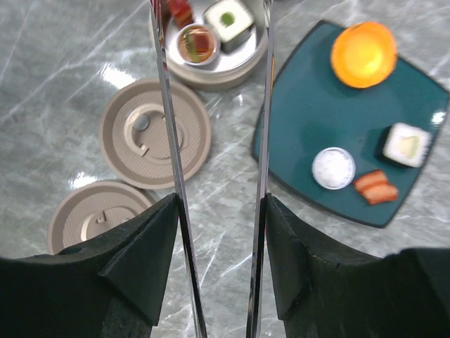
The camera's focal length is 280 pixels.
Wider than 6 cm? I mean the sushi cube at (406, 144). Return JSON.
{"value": false}
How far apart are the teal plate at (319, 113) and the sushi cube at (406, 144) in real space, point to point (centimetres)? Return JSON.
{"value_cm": 9.3}
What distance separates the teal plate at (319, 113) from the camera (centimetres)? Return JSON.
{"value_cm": 29.8}
